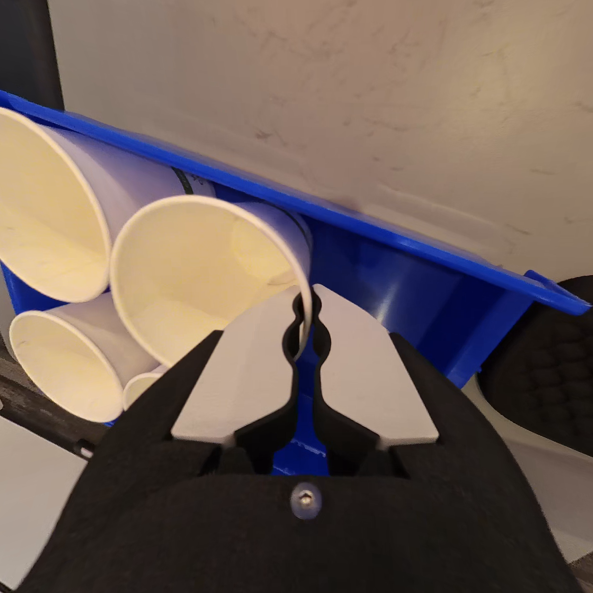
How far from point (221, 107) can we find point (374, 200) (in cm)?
12.5

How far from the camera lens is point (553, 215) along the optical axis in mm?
162

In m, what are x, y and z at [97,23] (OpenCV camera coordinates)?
(-0.136, -0.188, 0.206)

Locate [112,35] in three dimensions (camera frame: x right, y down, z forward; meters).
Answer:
(-0.126, -0.180, 0.206)

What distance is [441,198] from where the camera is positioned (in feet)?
0.584

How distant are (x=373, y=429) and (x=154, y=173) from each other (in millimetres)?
175

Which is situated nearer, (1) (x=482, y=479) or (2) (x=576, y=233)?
(1) (x=482, y=479)

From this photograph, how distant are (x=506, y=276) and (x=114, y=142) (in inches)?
6.31

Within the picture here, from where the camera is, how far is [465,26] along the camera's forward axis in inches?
5.69

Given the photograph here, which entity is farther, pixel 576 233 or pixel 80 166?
pixel 576 233

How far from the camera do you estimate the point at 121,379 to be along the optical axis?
7.19 inches

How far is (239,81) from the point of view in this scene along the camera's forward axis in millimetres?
191

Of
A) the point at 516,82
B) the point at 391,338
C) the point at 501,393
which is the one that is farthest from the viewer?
the point at 501,393

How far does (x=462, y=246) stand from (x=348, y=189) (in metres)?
0.087

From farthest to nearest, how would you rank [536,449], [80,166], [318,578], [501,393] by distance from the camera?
1. [536,449]
2. [501,393]
3. [80,166]
4. [318,578]

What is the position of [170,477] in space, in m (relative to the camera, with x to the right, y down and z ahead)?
(-0.025, 0.036, 0.056)

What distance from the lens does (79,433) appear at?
2.276 meters

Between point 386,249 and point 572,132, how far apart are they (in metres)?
0.113

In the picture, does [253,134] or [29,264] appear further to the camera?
[253,134]

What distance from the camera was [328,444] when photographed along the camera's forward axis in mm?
74

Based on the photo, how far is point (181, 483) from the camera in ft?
0.170

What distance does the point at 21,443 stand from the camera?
7.651ft

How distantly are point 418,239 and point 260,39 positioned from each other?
17.0cm
